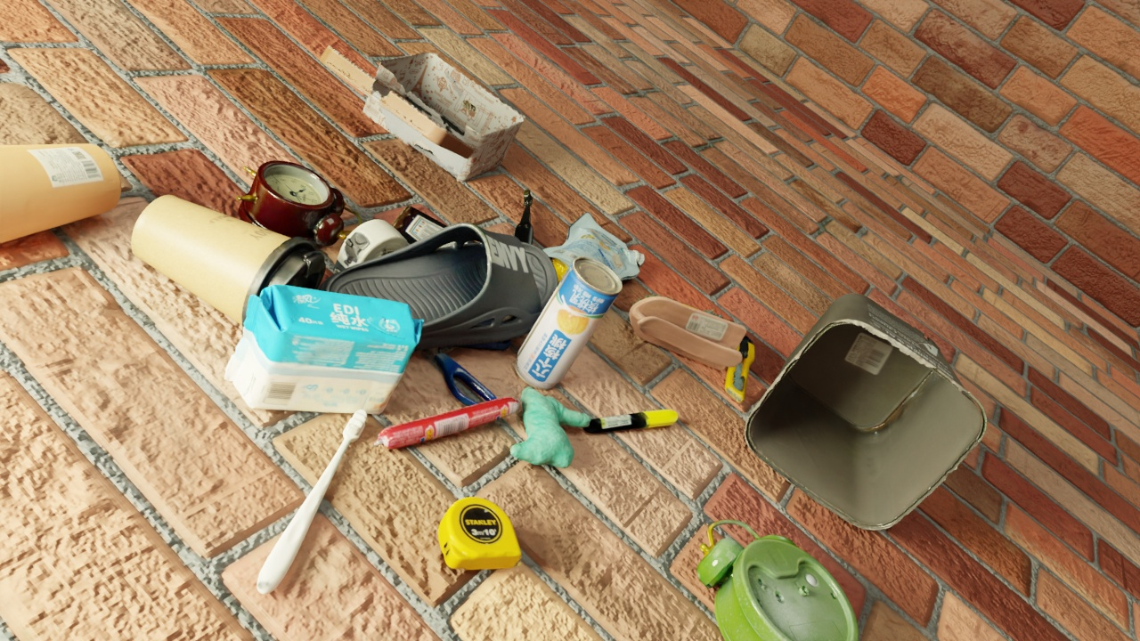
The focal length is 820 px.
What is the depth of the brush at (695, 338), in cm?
98.3
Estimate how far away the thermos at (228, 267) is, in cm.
68.1
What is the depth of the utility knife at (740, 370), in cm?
103.6
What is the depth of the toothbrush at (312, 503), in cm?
59.2
